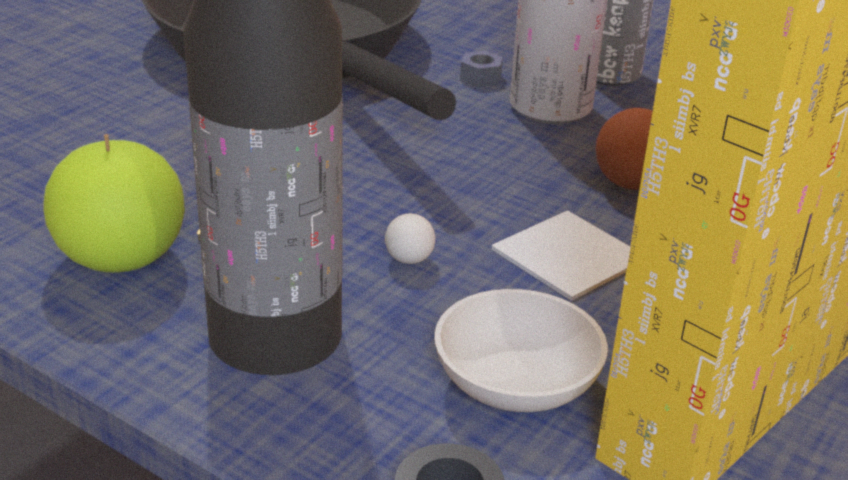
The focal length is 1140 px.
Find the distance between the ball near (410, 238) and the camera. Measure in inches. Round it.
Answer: 27 in
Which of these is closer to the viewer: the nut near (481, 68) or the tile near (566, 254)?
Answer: The tile
